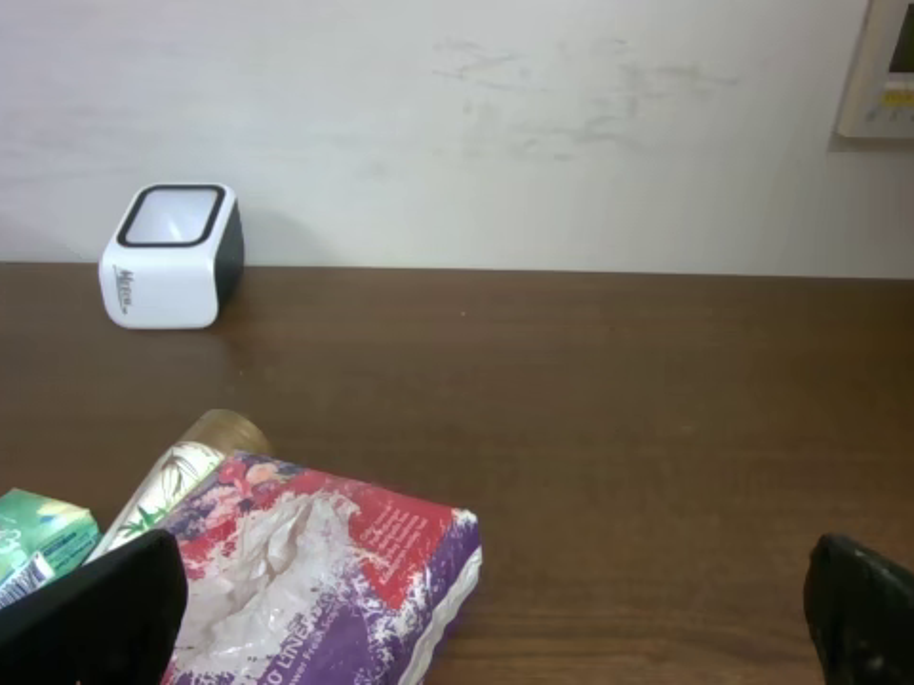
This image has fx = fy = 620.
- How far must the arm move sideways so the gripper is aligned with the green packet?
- 8.2 inches left
